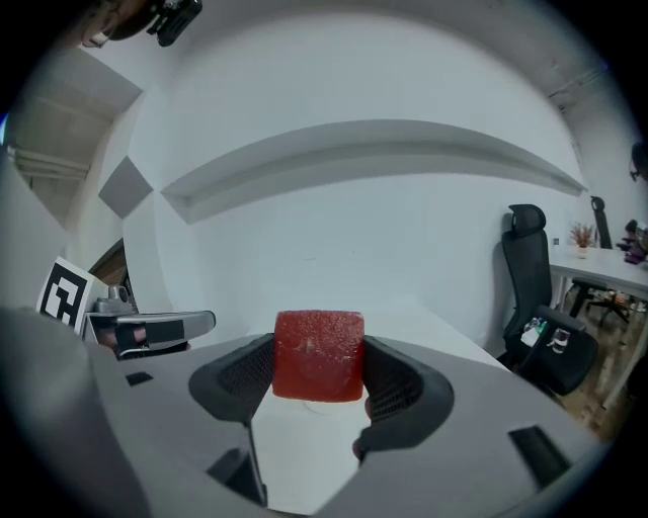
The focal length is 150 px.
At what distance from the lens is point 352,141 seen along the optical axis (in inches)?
19.86

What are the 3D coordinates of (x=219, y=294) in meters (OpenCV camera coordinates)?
(-0.494, 0.167, 0.632)

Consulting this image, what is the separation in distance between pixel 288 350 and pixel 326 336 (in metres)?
0.027

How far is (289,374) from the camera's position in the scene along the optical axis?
0.281 ft

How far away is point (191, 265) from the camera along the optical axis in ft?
1.959

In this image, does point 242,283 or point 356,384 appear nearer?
point 356,384

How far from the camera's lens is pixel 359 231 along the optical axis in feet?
1.882

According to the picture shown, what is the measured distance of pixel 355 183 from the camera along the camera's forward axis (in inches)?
21.84

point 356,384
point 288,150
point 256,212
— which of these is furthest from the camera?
point 256,212

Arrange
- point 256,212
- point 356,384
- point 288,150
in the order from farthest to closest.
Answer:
point 256,212
point 288,150
point 356,384

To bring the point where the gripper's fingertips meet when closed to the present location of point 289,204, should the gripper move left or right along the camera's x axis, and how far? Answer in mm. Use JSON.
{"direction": "left", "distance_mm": 130}

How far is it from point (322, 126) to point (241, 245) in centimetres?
54.2

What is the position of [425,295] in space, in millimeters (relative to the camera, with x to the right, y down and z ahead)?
(443, 158, 583)

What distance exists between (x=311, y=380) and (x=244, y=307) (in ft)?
2.179

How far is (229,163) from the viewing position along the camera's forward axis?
473 mm

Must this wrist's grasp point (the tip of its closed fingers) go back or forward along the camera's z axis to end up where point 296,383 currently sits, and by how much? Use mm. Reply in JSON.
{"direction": "back", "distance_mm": 23}

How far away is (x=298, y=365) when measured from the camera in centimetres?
8.6

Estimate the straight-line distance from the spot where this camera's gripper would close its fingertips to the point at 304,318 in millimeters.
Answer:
19

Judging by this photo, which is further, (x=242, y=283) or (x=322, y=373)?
(x=242, y=283)

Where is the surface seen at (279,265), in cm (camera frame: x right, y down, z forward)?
(-17.7, 2.4, 60.4)

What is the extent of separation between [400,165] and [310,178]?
37.7cm

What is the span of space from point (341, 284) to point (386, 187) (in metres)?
0.428

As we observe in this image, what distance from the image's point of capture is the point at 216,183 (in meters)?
0.573

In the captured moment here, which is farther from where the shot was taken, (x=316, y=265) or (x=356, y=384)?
(x=316, y=265)

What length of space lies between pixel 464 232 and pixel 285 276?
0.820 meters

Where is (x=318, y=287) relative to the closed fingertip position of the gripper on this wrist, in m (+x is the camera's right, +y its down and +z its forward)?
(-0.014, 0.060, 0.498)

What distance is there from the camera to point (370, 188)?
0.554 m
